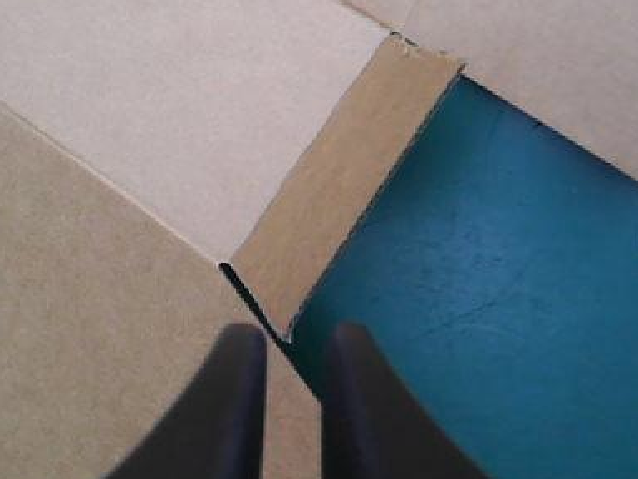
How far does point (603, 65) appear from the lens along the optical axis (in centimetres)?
26.2

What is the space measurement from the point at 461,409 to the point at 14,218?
0.599 ft

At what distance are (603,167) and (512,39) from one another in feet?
0.166

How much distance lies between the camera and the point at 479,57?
27.3 centimetres

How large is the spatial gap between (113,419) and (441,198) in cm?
14.9

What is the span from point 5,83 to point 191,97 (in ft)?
0.249

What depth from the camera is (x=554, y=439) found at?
0.286 m

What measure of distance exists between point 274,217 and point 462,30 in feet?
0.299

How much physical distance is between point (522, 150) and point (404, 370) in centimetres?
8.8

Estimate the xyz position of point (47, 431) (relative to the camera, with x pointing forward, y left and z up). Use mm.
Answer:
(327, 106, -75)

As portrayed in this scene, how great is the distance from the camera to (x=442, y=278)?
0.289m

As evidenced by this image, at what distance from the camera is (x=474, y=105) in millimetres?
277

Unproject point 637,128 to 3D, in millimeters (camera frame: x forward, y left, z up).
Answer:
(262, -100, 35)

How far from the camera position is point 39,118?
0.312 m

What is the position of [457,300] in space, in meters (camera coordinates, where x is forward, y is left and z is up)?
(0.289, -0.048, -0.021)

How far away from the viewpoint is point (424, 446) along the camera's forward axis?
0.088m

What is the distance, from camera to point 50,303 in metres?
0.318

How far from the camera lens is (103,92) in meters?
0.307
